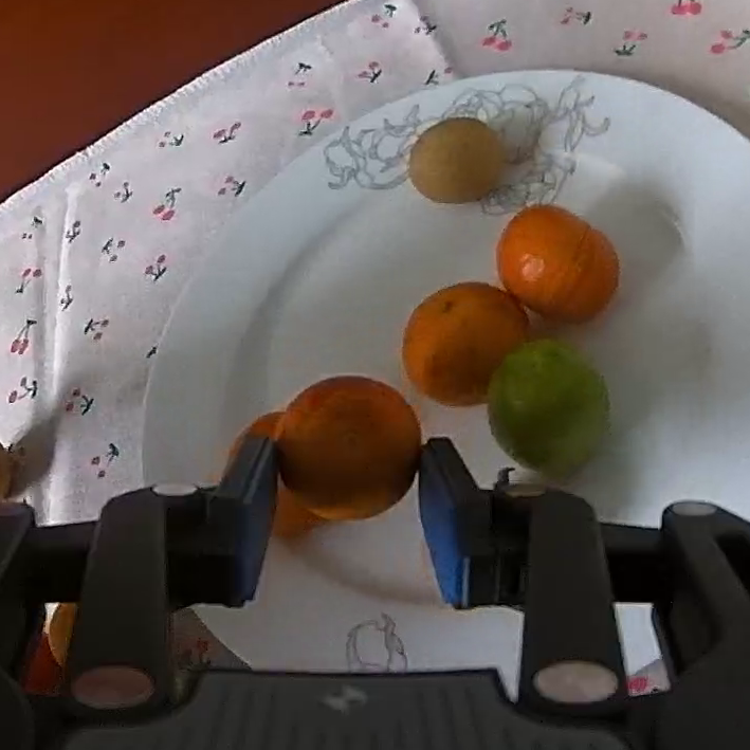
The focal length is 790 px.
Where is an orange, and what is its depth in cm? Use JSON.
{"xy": [351, 445], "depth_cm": 13.8}
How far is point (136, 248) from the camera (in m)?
0.324
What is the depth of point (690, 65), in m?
0.250
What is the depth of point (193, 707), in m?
0.054
